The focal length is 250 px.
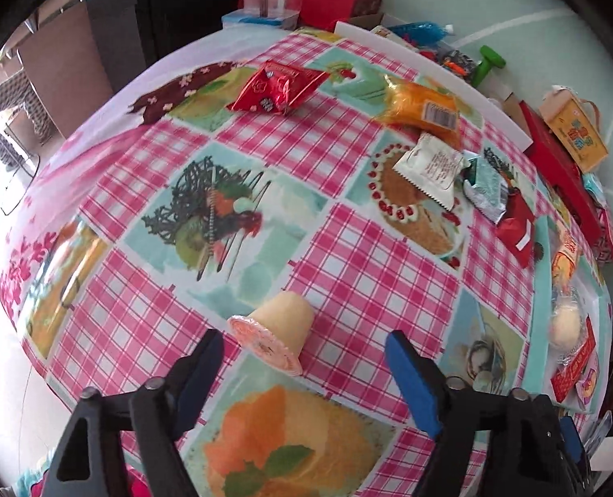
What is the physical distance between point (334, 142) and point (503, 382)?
0.28 m

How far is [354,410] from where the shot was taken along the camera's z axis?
0.443 feet

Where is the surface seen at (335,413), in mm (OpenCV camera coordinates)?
(19, 104, 133)

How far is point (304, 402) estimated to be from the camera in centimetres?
13.4

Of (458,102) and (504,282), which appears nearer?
(504,282)

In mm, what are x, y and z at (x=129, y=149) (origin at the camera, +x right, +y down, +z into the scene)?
(-168, -99, 182)

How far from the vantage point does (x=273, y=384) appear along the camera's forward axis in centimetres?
13.6

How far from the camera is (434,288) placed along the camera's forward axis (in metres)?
0.18

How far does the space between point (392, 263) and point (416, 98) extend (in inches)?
6.86

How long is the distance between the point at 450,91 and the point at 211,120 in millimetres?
349

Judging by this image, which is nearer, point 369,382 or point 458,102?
point 369,382

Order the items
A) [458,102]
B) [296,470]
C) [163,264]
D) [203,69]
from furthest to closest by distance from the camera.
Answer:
[458,102] → [203,69] → [163,264] → [296,470]

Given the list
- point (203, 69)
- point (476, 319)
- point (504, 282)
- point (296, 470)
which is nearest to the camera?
point (296, 470)

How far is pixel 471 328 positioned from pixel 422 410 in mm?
143

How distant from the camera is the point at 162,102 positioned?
20.9 cm

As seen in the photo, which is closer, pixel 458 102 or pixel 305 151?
pixel 305 151

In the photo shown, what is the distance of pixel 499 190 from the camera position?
20.4 cm

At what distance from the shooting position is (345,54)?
0.27 meters

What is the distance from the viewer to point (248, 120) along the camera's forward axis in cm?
21.2

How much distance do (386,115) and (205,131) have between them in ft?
0.58

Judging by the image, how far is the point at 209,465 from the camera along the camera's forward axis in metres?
0.10

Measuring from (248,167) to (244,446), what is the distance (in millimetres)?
203

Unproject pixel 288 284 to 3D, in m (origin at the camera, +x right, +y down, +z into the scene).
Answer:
(-0.012, 0.024, 0.162)
